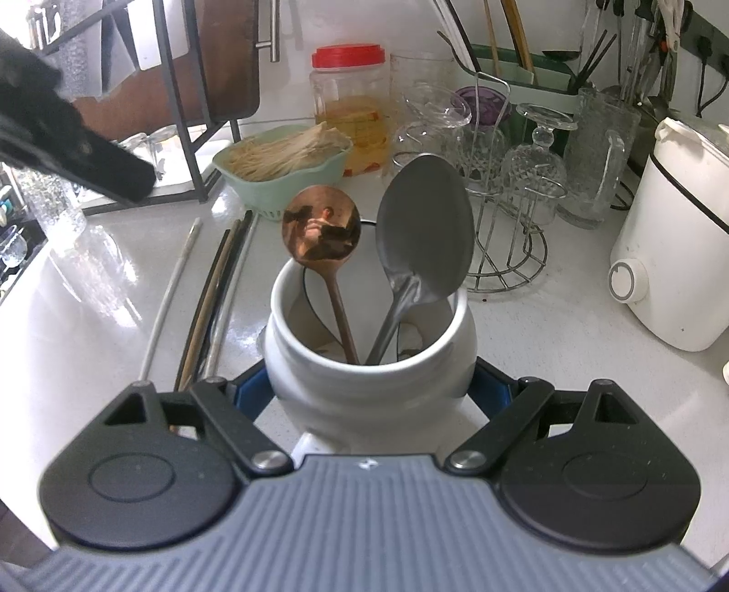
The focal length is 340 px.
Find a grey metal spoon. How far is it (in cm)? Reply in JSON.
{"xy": [426, 228], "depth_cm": 10.0}
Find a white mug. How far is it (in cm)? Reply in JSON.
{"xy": [365, 410], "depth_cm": 9.2}
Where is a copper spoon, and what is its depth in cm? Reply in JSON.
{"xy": [321, 232], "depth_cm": 11.1}
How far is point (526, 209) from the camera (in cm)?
31.3
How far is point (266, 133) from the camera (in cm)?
39.6
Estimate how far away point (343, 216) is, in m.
0.113
